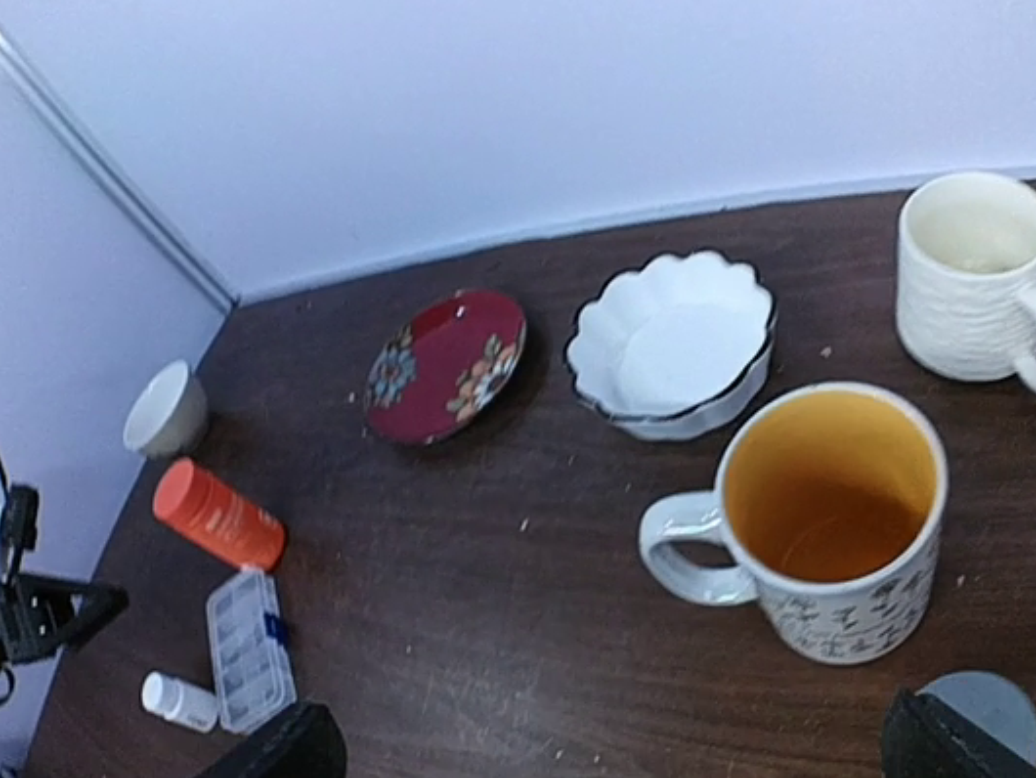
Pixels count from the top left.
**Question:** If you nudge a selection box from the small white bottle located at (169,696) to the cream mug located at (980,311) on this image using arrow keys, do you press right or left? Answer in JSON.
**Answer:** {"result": "right"}

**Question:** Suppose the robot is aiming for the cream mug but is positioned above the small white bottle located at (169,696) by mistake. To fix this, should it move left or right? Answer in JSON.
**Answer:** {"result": "right"}

